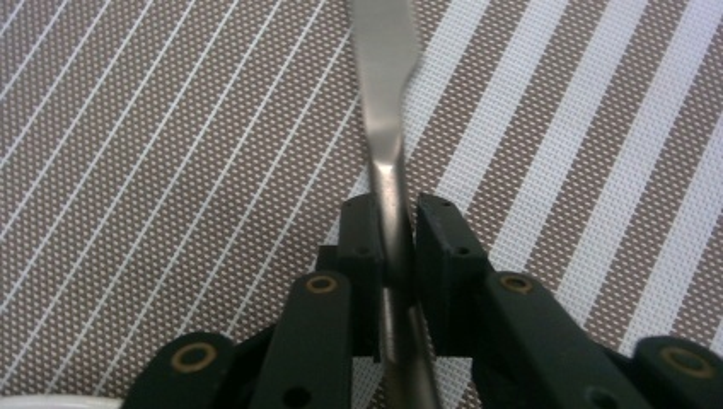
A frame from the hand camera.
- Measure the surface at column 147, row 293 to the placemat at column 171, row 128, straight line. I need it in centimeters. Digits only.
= 5.1
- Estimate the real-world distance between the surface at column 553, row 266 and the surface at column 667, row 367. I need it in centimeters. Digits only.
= 5.5
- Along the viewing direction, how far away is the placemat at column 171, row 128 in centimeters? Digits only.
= 11.5
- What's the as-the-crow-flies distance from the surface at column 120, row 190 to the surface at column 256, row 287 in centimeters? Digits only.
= 5.2
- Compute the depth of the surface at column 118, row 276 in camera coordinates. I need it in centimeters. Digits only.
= 11.0
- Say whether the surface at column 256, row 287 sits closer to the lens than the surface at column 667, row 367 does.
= no
